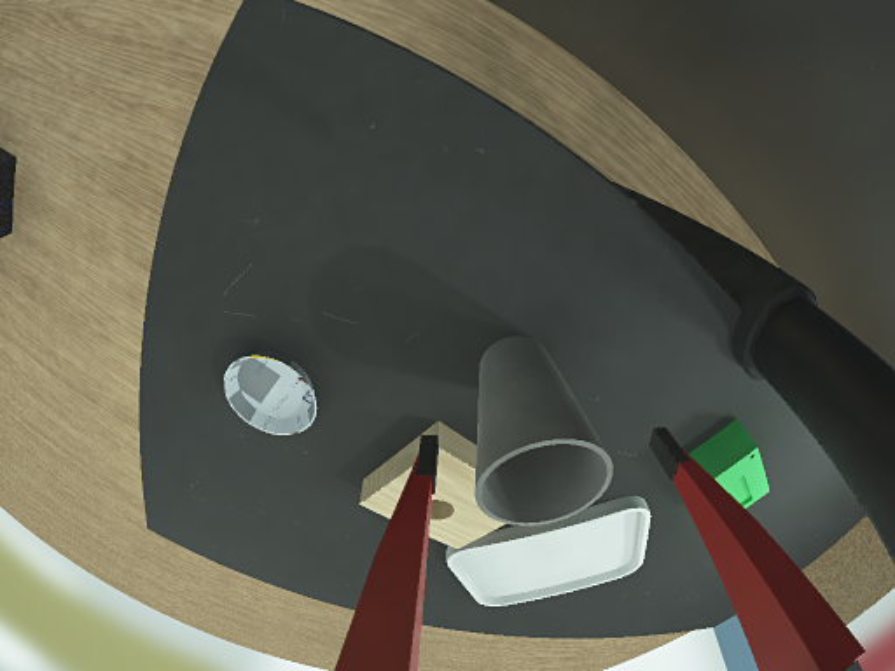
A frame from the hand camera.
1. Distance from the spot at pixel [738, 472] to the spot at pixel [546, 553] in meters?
0.230
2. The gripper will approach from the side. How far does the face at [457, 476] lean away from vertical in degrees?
90
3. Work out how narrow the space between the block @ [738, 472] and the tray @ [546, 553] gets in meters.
0.063
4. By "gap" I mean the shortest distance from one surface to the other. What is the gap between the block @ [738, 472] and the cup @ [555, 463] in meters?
0.190
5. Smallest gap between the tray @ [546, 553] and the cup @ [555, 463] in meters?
0.174
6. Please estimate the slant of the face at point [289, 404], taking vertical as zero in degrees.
90
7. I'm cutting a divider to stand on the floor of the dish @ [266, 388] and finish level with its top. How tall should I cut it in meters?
0.012
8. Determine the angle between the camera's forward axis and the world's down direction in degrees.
31
